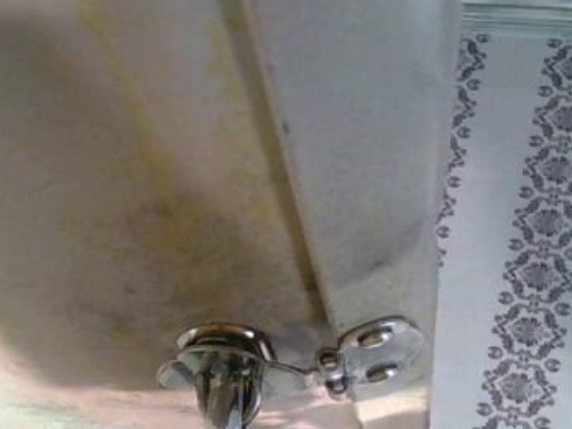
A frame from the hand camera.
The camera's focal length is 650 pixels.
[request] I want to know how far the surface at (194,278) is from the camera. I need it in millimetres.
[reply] ~78 mm.
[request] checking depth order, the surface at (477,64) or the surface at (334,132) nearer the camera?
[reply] The surface at (334,132).
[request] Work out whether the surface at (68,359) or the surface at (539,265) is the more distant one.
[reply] The surface at (539,265).
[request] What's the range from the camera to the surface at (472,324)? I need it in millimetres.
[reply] ~707 mm.
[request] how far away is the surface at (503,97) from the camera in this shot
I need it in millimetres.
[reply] ~769 mm.
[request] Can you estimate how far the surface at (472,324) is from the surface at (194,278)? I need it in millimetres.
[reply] ~672 mm.
